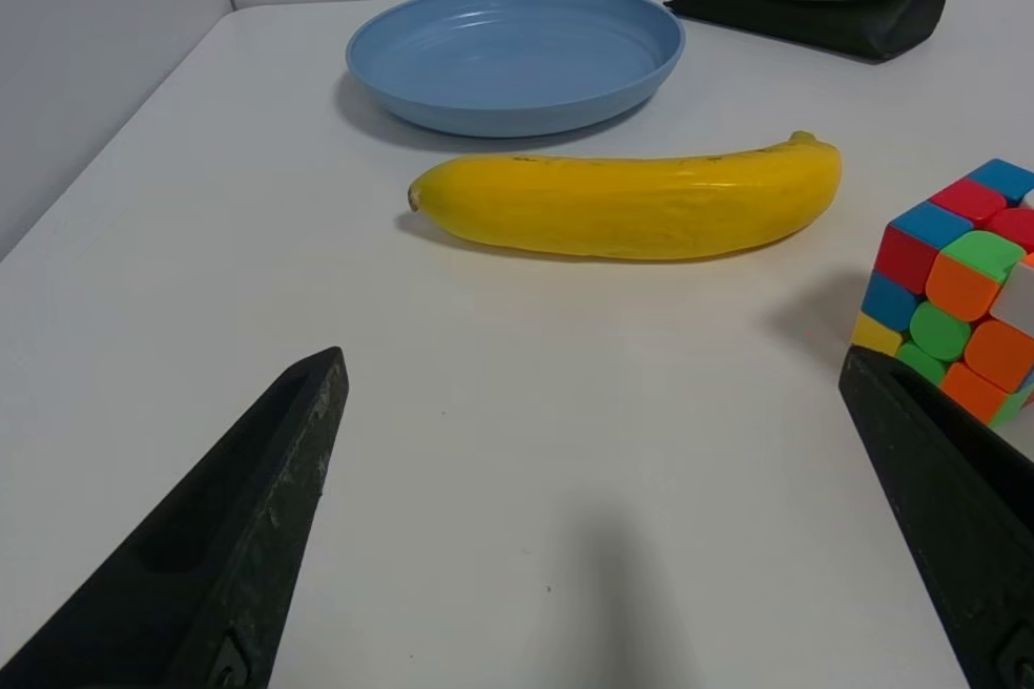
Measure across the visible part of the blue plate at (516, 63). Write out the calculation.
Actual span ≈ 18.6 cm
Edges: (348, 69), (673, 69)
Span in the image = 673 - 348 = 325 px
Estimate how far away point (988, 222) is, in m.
0.202
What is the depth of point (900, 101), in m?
0.385
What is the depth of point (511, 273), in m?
0.286
